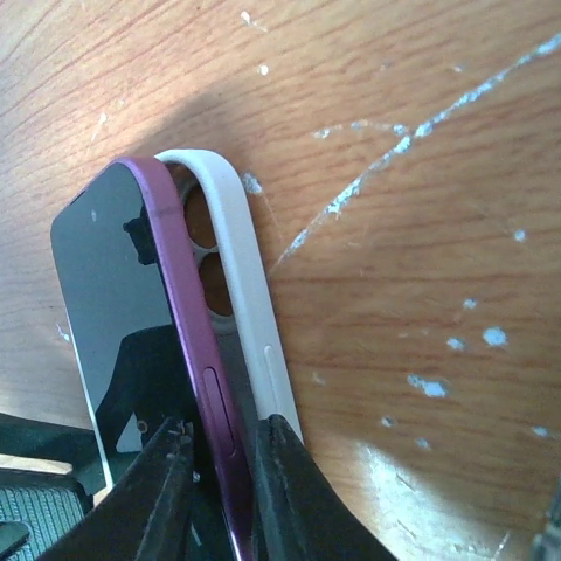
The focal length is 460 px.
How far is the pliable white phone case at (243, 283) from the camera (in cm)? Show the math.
Physical span ≈ 6.9 cm
Opposite edges: (191, 150), (300, 426)
Span in pixels = √((300 - 191)² + (426 - 150)²) = 297 px
Depth = focal length · physical span / span in pixels = 460 · 6.9 / 297 = 10.7 cm
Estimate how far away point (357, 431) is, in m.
0.097
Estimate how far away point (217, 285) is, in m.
0.111
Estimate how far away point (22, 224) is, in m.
0.184
